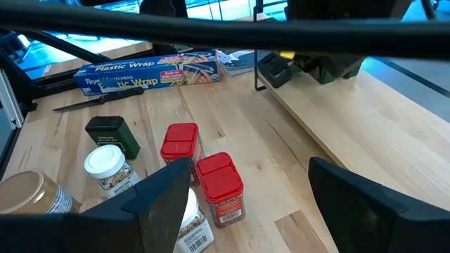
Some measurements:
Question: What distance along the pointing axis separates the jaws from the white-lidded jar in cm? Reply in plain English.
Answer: The white-lidded jar is 14.2 cm ahead.

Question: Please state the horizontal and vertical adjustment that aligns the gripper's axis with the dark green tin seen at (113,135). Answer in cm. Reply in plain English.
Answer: Aligning the claw with the dark green tin seen at (113,135) in the end effector's frame takes 19.9 cm to the left and 8.5 cm down.

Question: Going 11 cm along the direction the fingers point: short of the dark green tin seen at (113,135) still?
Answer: Yes

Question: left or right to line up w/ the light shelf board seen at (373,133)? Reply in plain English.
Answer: Right.

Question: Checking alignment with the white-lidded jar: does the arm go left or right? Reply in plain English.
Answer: From what I can see, left.

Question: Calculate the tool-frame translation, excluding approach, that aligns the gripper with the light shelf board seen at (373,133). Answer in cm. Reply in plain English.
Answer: It's 21.3 cm to the right and 7.7 cm down in the gripper's frame.

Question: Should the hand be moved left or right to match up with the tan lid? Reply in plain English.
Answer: left

